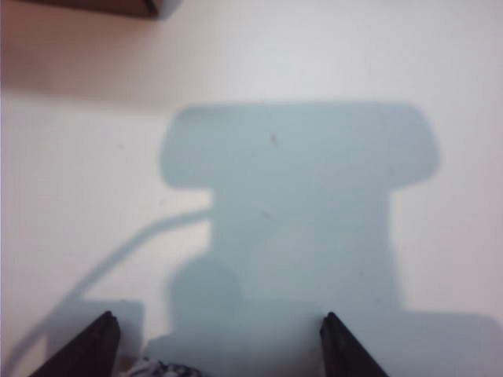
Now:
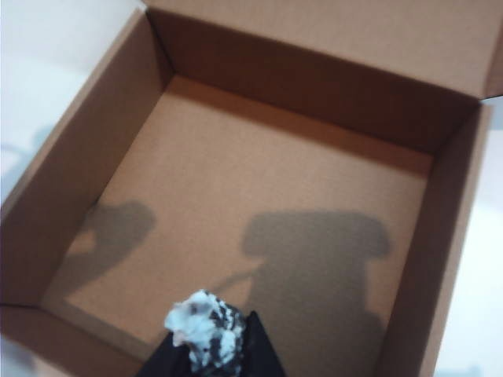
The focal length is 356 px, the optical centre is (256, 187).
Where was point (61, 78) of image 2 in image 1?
out of view
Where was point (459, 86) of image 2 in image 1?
out of view
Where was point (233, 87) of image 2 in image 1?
out of view
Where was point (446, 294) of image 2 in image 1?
out of view
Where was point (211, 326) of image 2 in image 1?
moved
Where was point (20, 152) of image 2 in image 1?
out of view
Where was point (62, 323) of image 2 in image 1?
out of view
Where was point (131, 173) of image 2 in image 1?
out of view
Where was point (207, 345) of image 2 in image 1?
moved
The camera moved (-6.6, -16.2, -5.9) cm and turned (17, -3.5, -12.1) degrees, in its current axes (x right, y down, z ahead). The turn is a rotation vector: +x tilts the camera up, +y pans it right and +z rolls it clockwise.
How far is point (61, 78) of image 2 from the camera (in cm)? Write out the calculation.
Same point in image 1: out of view, so can't triangulate
Depth by eye ≈ 28.1 cm
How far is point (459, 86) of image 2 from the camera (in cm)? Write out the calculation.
Same point in image 1: out of view, so can't triangulate
Depth by eye ≈ 18.3 cm
